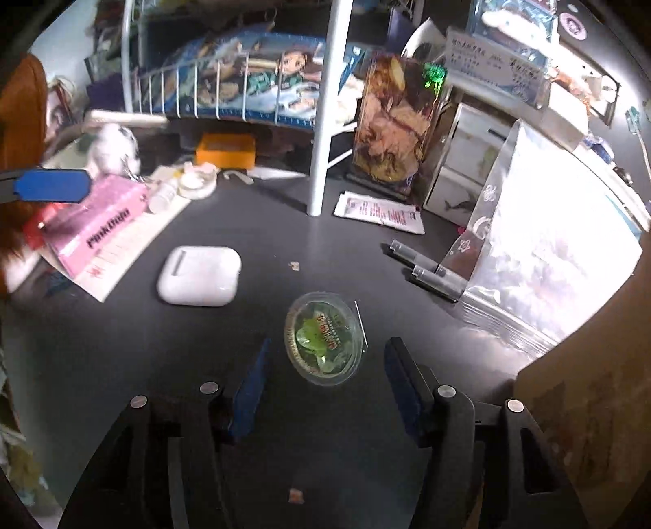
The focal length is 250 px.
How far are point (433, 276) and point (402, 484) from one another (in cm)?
13.6

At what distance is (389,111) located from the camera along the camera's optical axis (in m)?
0.193

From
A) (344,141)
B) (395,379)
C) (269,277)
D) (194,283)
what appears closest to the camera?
(395,379)

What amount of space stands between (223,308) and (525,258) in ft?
0.669

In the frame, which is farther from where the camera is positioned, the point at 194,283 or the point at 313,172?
the point at 313,172

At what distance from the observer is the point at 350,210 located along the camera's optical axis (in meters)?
0.217

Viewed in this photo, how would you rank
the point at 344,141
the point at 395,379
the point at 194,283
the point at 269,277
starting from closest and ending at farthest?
the point at 395,379 → the point at 194,283 → the point at 269,277 → the point at 344,141

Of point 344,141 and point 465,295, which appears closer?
point 465,295

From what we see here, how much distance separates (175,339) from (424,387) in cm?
12.9

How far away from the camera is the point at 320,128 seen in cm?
15.4

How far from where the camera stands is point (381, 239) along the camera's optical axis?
7.85 inches

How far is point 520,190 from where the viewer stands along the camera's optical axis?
0.417 feet

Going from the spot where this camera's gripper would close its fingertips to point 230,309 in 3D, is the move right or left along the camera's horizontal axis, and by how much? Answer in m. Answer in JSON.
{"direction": "left", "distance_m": 0.057}

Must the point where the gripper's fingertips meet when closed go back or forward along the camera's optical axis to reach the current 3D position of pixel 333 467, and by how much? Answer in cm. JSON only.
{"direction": "back", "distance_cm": 3.5}

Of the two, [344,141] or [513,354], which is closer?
[513,354]

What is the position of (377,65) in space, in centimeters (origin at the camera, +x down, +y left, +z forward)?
(-19.6, -4.9, 16.5)

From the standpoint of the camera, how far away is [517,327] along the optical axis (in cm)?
14.1

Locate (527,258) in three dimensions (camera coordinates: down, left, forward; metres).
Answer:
(-0.014, -0.142, 0.133)

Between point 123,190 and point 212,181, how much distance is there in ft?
0.304

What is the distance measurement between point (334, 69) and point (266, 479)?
0.233 meters

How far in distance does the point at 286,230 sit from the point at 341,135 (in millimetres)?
117

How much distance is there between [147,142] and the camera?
20.5cm

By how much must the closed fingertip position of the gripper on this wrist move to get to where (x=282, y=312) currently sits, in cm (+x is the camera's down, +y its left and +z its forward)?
(-1.6, 2.6, 1.6)

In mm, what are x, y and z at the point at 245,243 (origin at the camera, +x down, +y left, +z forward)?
(-25, 58, 180)

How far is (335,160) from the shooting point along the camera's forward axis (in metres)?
0.210

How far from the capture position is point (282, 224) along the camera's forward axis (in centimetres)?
19.8

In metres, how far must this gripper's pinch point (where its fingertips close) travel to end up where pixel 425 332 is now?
0.065
